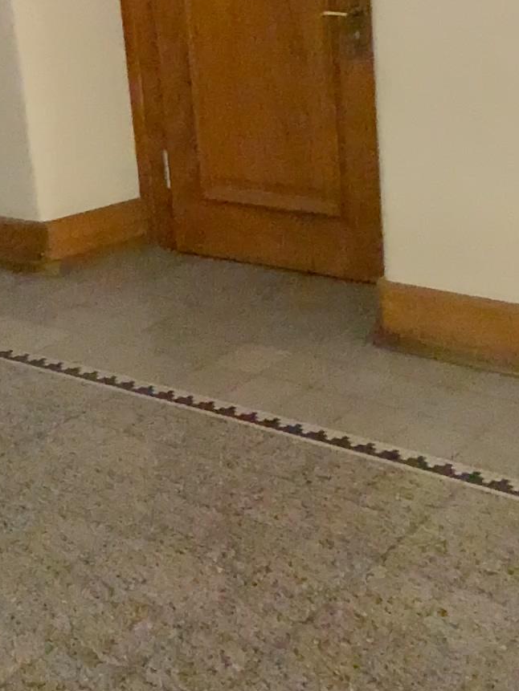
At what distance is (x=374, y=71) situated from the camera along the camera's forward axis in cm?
383

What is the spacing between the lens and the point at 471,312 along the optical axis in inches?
154

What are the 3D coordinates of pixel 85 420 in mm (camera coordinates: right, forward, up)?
(-504, 3799, -214)

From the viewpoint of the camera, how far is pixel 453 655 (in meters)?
2.63

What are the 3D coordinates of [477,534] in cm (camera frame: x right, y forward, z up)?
(50, 304, -43)

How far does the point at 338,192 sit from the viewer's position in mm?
4672

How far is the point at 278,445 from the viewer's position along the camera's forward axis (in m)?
3.56

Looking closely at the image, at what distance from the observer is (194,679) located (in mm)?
2627

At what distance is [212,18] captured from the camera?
4789mm

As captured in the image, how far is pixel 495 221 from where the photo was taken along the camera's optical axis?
3.77 meters

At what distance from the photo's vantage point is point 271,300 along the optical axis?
4650 millimetres
